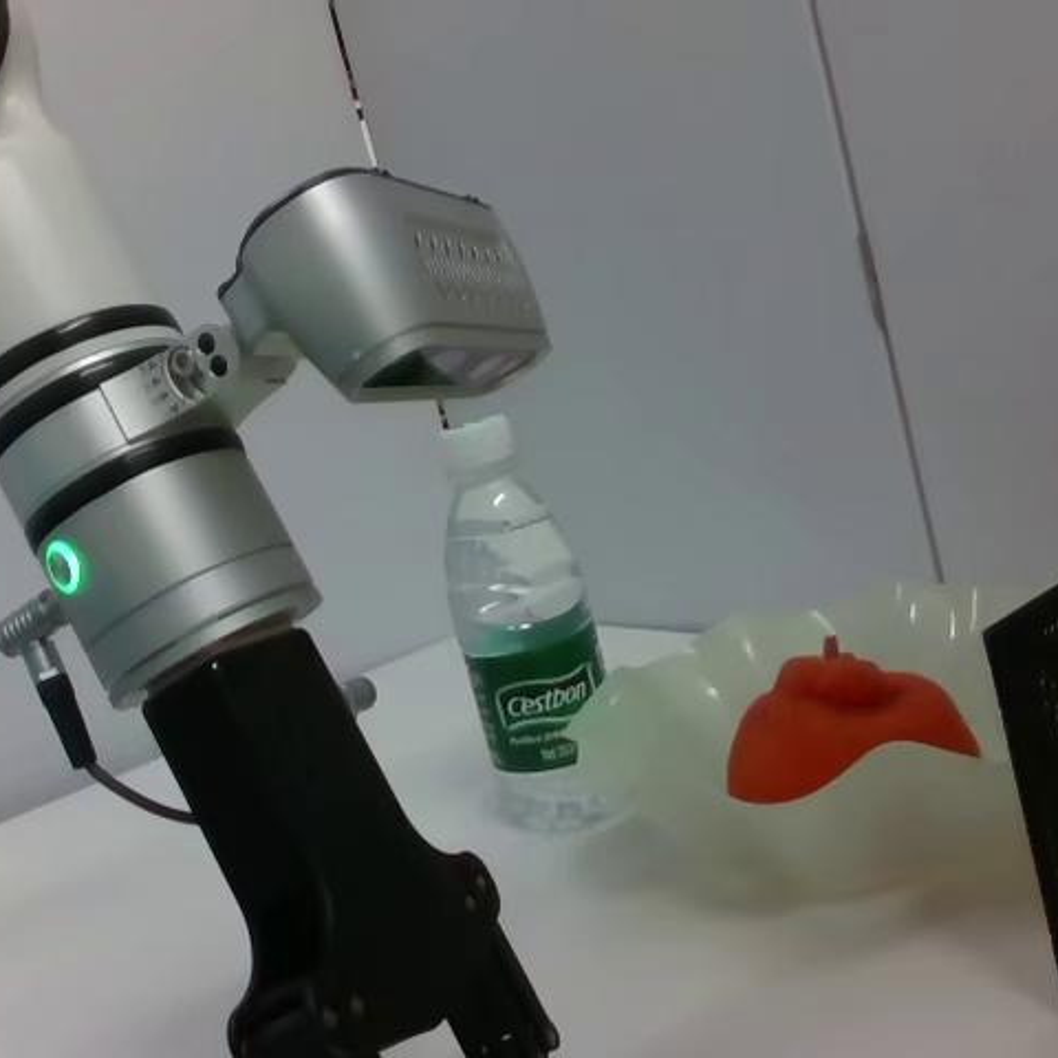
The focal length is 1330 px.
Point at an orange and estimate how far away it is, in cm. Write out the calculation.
Position in the image: (847, 715)
Edge pixels: (731, 738), (939, 687)
Apparent size = √((939 − 731)² + (738 − 687)²) = 214 px
Actual size ≈ 7.5 cm
Distance from the camera = focal length × actual size ÷ apparent size = 1330 × 7.5 ÷ 214 = 46.6 cm
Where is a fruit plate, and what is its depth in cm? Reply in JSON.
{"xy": [682, 730], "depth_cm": 55.8}
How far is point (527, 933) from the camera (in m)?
0.488
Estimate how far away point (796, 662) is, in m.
0.492
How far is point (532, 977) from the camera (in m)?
0.452
